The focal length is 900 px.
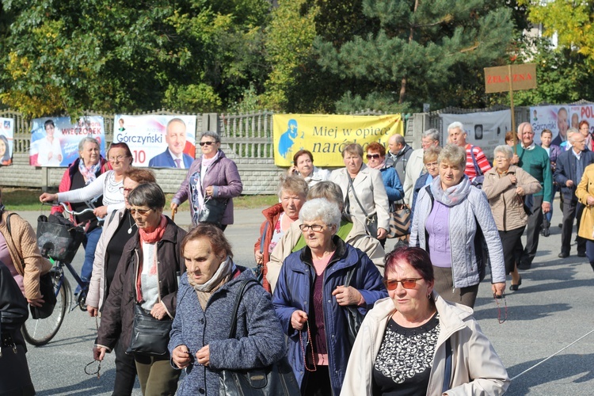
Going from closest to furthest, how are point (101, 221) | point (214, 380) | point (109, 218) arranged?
point (214, 380)
point (109, 218)
point (101, 221)

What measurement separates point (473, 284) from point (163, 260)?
9.07 feet

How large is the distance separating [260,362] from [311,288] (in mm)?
1133

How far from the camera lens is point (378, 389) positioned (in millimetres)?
4082

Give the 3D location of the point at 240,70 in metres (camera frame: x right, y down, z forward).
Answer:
(-2.36, -5.29, 37.38)

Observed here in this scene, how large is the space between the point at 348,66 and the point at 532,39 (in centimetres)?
1279

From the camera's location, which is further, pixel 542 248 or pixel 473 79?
pixel 473 79

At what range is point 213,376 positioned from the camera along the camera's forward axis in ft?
13.9

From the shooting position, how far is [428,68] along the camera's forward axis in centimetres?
2584

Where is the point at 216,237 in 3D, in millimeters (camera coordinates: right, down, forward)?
(-398, 198, 4445)

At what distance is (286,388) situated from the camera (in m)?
4.23

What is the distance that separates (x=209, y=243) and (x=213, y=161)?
6050mm

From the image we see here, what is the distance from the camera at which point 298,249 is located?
19.7 ft

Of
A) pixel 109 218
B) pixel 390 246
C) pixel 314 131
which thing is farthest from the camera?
pixel 314 131

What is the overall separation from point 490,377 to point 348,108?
22.4 meters

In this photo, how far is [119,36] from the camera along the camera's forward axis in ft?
80.3

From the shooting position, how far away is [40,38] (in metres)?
24.5

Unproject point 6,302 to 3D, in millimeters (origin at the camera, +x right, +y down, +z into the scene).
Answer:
(-1553, 561, 4805)

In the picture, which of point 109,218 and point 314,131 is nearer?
point 109,218

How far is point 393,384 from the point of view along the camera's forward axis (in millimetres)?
4016

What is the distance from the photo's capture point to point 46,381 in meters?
7.33

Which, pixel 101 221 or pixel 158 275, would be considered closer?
pixel 158 275

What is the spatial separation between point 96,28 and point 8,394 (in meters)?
20.7
